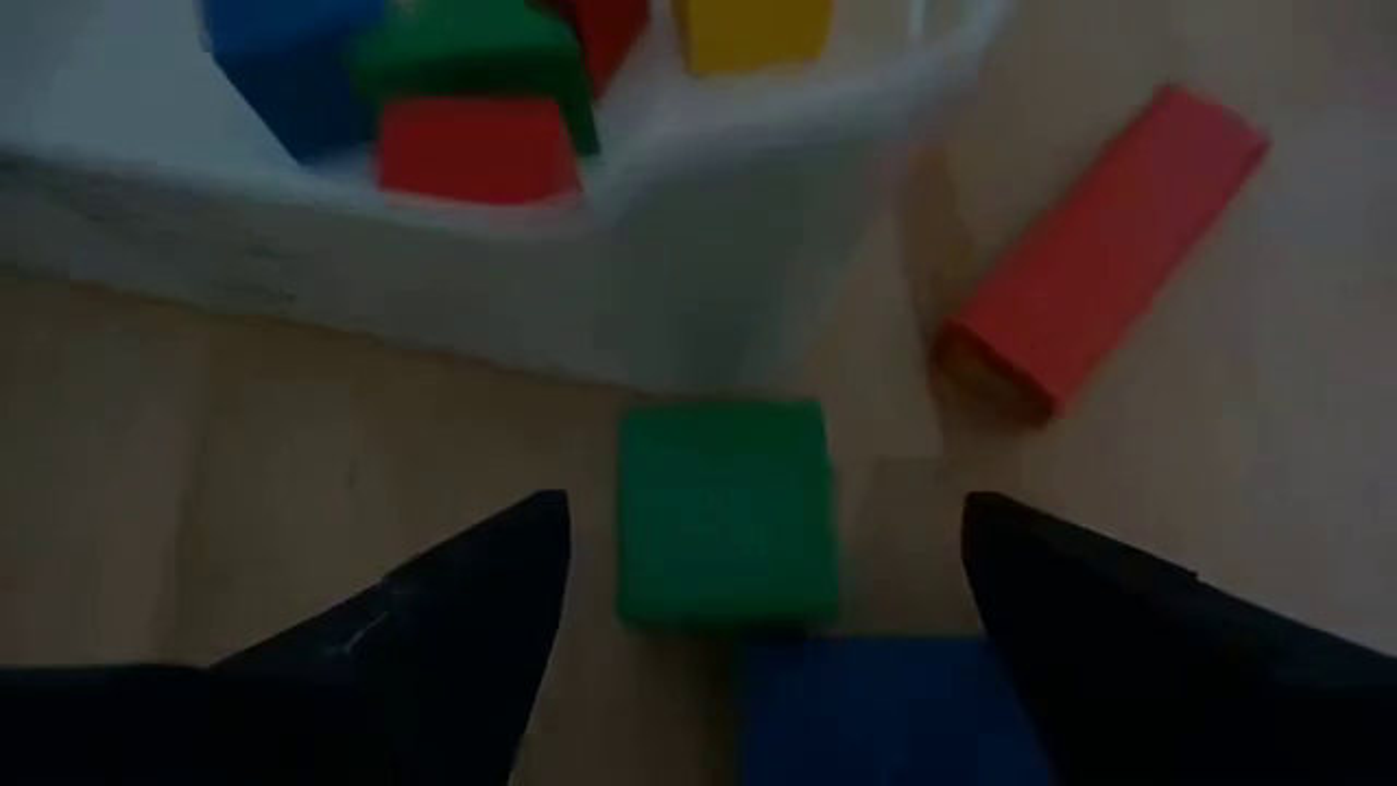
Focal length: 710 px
- What distance separates the green cube at (725, 514) from the camera? Roughly is fine. Spell it out.
- ten centimetres
- Verify: width of the red bar at (1103, 241) > 5 centimetres?
- no
- If you measured from the camera, would the red bar at (1103, 241) or the blue block at (896, 710) be closer?
- the blue block
- Distance, the red bar at (1103, 241) to the blue block at (896, 710)? Roughly is fine. Spell it out.
- nine centimetres
